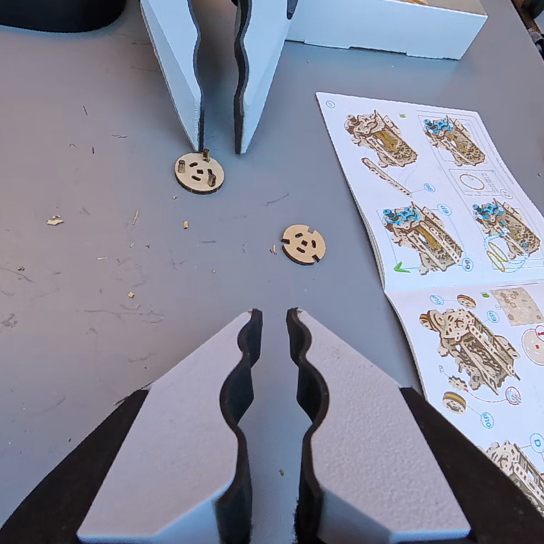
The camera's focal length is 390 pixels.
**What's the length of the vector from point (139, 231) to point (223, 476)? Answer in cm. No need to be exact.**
15 centimeters

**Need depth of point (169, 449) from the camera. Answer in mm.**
74 millimeters

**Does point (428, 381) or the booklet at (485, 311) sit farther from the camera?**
the booklet at (485, 311)

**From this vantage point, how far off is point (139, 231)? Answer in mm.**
198 millimeters

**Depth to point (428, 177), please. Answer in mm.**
277 millimeters

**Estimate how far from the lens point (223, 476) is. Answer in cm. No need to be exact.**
7 centimeters

